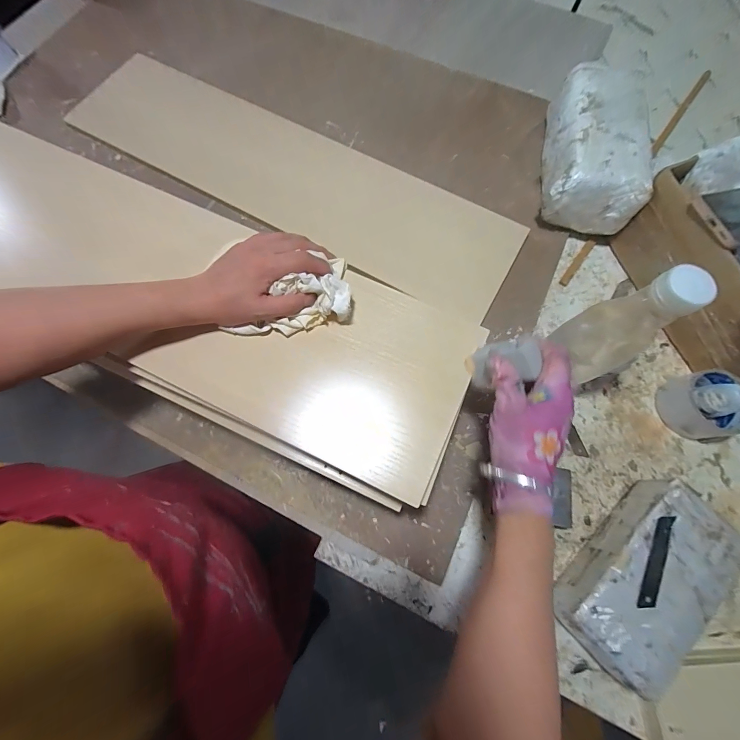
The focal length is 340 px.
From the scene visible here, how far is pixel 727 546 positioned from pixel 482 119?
0.724 metres

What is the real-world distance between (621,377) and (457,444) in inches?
10.68

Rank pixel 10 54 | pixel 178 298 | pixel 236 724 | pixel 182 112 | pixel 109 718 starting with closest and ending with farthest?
pixel 109 718 < pixel 236 724 < pixel 178 298 < pixel 182 112 < pixel 10 54

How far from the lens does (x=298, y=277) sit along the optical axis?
0.336 metres

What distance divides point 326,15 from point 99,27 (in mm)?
500

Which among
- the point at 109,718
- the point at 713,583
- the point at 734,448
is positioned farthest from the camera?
the point at 734,448

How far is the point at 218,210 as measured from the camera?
1.868 ft

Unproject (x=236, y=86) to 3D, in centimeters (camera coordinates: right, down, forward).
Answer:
(-28.3, -59.8, 71.7)

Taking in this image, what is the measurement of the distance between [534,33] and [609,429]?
827 mm

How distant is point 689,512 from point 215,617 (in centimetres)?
48.4

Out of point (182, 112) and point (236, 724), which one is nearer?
point (236, 724)

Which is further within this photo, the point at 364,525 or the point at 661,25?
the point at 661,25

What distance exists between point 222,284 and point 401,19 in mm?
802

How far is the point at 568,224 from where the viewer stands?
534mm

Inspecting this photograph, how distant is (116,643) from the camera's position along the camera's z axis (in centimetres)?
18.2

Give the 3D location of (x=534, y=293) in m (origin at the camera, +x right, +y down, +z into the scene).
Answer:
(0.255, -0.118, 0.525)

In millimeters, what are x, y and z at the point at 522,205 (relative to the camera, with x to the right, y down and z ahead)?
(261, -281, 579)

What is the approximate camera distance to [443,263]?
583mm

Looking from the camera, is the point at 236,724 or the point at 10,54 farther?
the point at 10,54

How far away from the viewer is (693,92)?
66.9cm

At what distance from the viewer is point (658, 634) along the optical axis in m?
0.343

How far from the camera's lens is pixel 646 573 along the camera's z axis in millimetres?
359

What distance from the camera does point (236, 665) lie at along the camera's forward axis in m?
0.209
